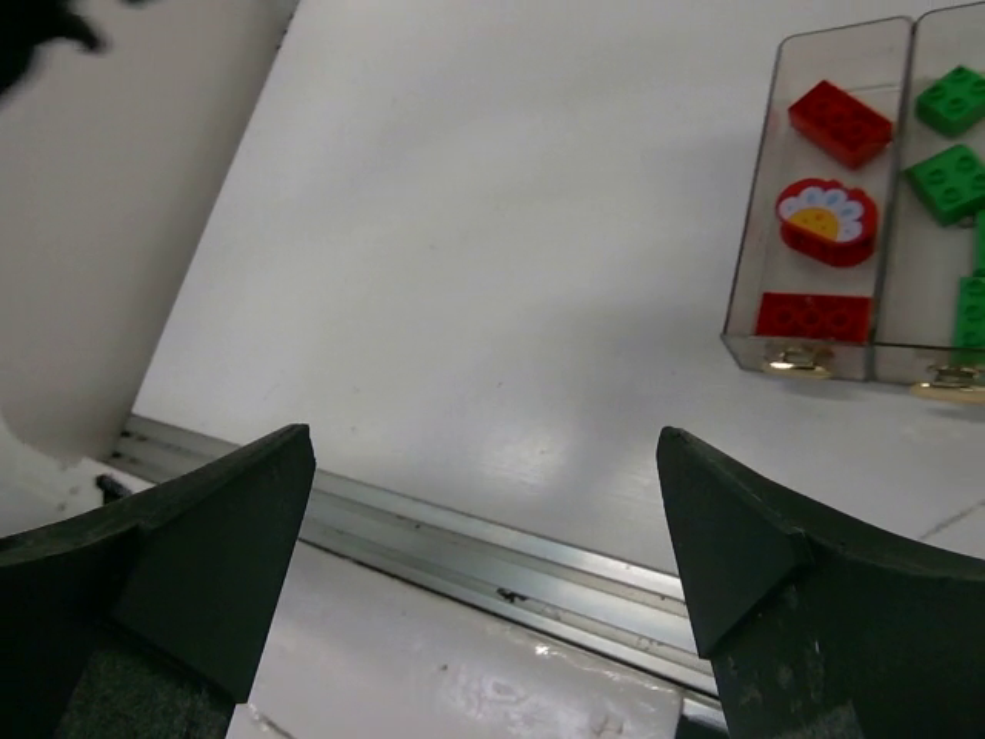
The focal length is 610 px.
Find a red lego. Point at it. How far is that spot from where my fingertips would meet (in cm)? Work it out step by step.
Where the fingertips would meet: pixel (482, 442), depth ≈ 14.9 cm
Red lego: pixel (828, 116), depth ≈ 41.6 cm
Ahead = object depth - fingertip depth = 41.6 - 14.9 = 26.7 cm
Right of the fingertips ≈ 23.0 cm
Down from the fingertips ≈ -19.2 cm
Distance = √(ahead² + right² + down²) = √(26.7² + 23.0² + (-19.2)²) = 40.1 cm
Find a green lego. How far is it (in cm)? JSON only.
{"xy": [951, 103], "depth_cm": 38.2}
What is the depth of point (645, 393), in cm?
44.5
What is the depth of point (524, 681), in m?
0.416
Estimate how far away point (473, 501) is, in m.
0.489
